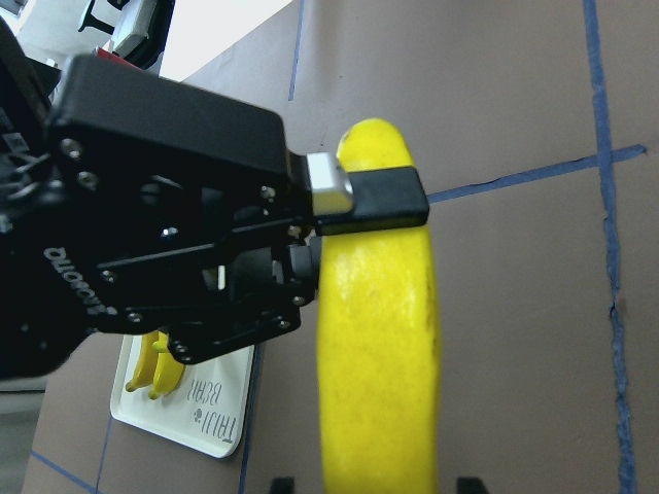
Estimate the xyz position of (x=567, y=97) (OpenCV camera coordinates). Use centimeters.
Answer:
(19.7, -12.3, 39.4)

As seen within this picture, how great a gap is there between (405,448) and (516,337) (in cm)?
27.6

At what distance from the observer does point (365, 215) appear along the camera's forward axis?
0.489 feet

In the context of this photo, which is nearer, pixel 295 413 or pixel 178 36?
pixel 295 413

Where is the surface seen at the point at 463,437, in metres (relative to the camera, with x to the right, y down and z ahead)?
(0.106, 0.154, 0.381)

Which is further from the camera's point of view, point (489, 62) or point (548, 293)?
point (489, 62)

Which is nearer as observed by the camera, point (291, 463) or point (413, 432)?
point (413, 432)

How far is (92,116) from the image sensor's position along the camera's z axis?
0.116 m

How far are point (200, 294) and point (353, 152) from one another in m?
0.075

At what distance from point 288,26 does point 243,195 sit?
27.46 inches

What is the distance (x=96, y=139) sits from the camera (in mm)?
118

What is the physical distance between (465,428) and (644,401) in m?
0.129

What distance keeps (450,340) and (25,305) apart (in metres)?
0.332

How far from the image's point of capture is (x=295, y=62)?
711 millimetres

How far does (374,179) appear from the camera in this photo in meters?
0.155

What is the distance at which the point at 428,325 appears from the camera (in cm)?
13.5

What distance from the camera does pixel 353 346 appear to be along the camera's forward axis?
0.138 m

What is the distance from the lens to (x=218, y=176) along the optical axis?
0.133 m

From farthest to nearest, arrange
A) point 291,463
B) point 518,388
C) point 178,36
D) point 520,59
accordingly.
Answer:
point 178,36 > point 291,463 > point 520,59 > point 518,388

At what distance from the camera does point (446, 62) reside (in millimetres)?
499

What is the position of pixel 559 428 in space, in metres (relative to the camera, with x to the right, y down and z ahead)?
(0.161, 0.129, 0.334)

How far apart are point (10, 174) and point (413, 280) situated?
0.123 m

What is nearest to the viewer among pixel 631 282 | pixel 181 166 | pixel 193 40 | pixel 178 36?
pixel 181 166
